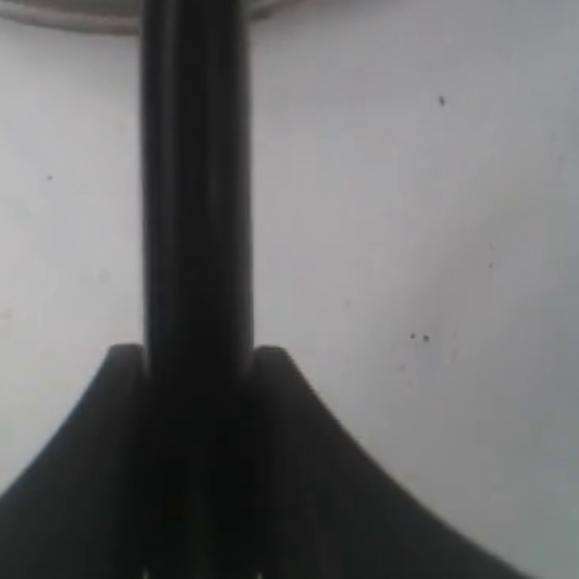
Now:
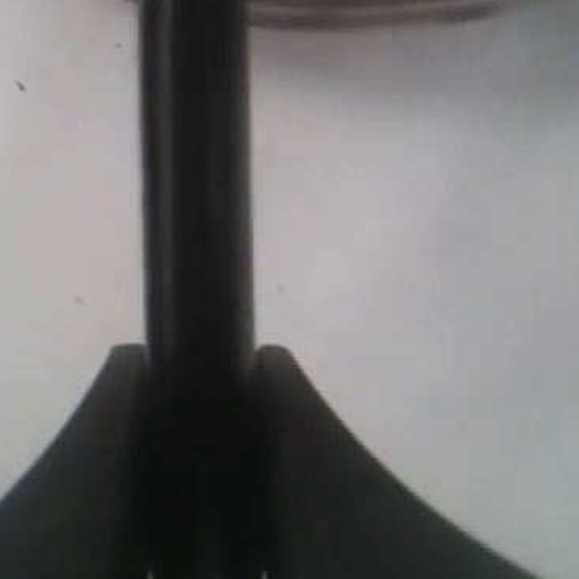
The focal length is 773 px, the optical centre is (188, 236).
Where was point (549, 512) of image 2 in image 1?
hidden
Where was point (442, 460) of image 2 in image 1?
hidden
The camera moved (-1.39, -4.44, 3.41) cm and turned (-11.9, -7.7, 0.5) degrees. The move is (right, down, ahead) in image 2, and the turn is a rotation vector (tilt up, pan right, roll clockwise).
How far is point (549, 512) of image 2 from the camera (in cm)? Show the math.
In image 1: hidden, so can't triangulate
Depth ≈ 18.3 cm
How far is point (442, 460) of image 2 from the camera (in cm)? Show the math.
In image 1: hidden, so can't triangulate
Depth ≈ 18.5 cm
